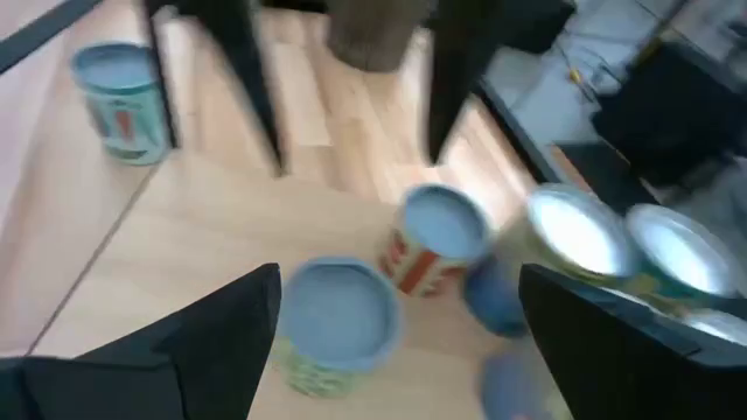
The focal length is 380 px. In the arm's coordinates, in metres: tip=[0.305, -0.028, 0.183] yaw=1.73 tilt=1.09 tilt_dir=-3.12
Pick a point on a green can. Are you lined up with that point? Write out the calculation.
Green can: at (566, 235)
Spot straight below the gripper: (324, 409)
Error right in the picture ~ 0.123 m
Error up in the picture ~ 0.078 m
Picture right, in the arm's axes = (cos(yaw), sin(yaw)) = (cos(1.73), sin(1.73)) = (-0.159, 0.987)
Picture up, in the arm's axes = (-sin(yaw), cos(yaw)) = (-0.987, -0.159)
Move = error right * picture right + error up * picture up = 0.123 * (-0.159, 0.987) + 0.078 * (-0.987, -0.159) = (-0.097, 0.109) m
Goal = tip + move = (0.305, -0.028) + (-0.097, 0.109) = (0.208, 0.081) m
Length of the move = sqrt((-0.097)**2 + 0.109**2) = 0.146 m
Lined up (within 0.02 m)? 0.146 >= 0.02, so no
